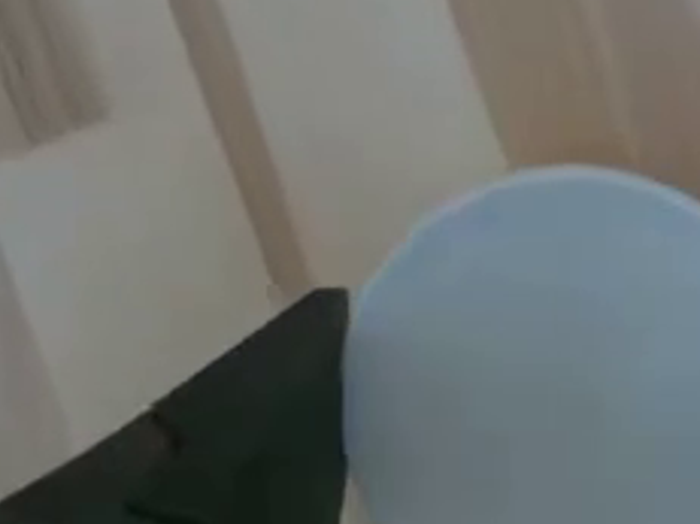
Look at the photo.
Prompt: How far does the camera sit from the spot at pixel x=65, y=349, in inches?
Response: 7.1 in

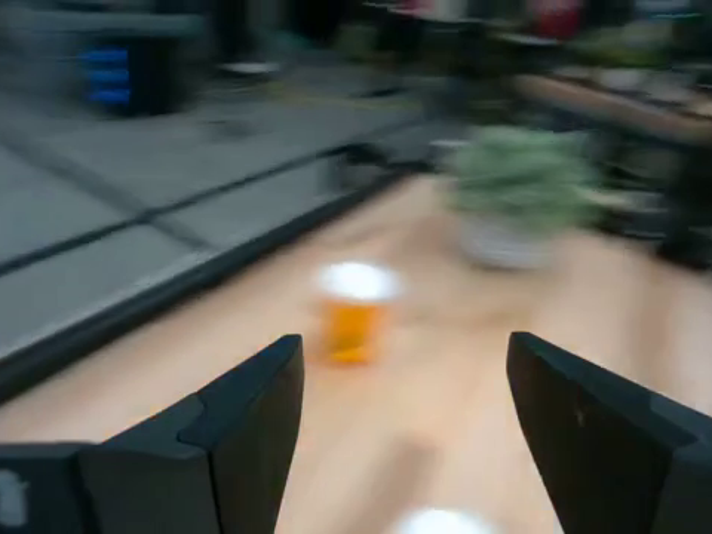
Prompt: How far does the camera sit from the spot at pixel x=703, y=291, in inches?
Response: 22.0 in

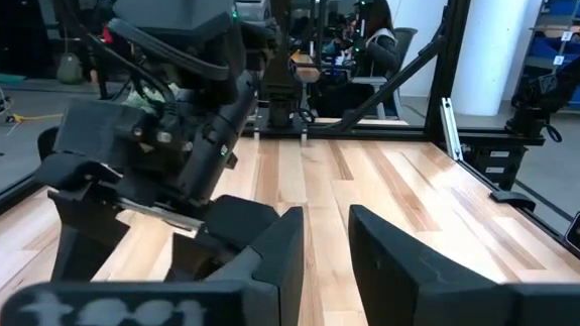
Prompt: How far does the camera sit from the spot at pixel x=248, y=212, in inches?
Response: 7.4 in

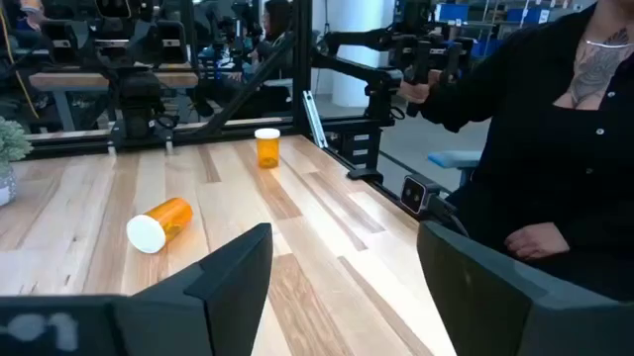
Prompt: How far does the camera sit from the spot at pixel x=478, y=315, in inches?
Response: 2.9 in

